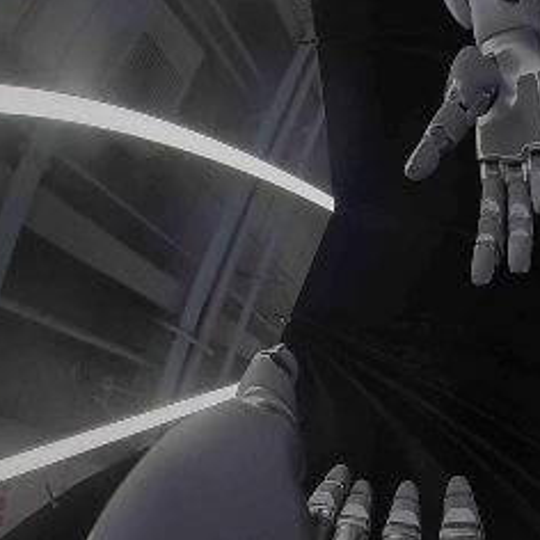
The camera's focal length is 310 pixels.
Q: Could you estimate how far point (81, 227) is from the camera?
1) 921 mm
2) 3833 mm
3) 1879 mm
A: 3
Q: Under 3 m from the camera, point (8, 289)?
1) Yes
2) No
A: 1
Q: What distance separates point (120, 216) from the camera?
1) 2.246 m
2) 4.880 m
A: 1
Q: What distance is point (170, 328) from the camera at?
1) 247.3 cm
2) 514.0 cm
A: 1
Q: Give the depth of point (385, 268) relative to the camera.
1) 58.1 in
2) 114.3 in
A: 1
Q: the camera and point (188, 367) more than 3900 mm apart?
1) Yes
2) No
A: 2
